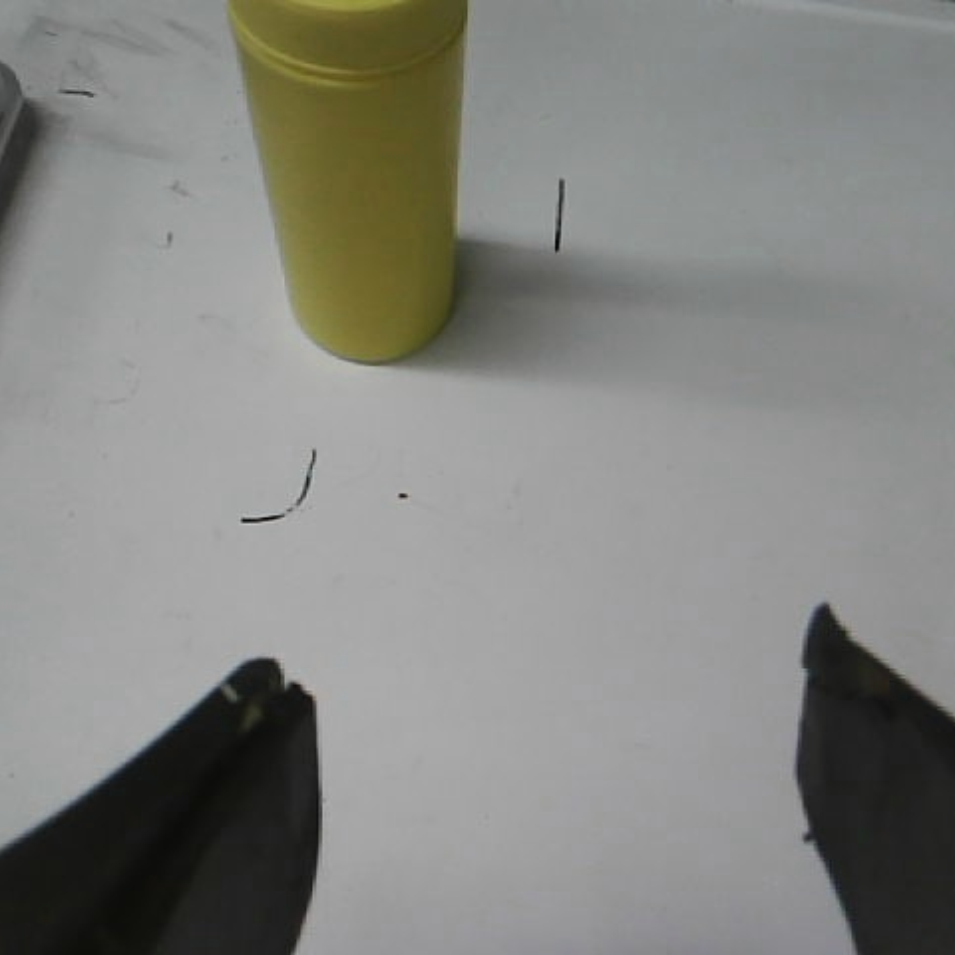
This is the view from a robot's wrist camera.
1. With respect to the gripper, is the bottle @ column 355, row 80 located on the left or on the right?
For alignment with the bottle, the direction of travel is left.
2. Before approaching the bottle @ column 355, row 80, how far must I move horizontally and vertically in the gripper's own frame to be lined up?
The in-plane displacement from the gripper axis to the bottle @ column 355, row 80 amounts to 5.0 centimetres left and 7.2 centimetres up.
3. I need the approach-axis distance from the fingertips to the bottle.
Along the gripper's pointing direction, the bottle lies ahead of the fingertips by 17.2 centimetres.
